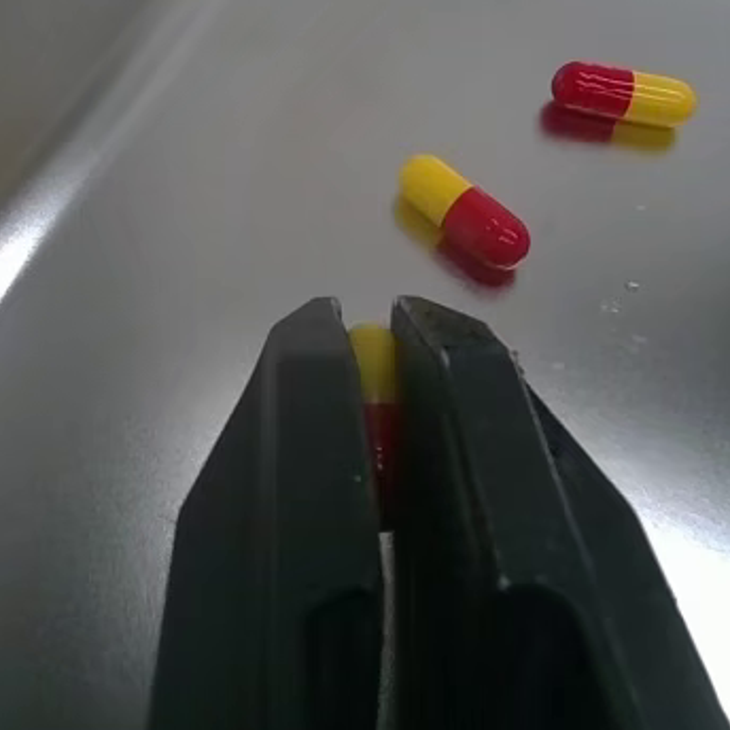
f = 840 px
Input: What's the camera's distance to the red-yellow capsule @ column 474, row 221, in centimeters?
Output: I'd say 11.0 cm.
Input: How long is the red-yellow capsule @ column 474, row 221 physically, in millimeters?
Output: around 21 mm
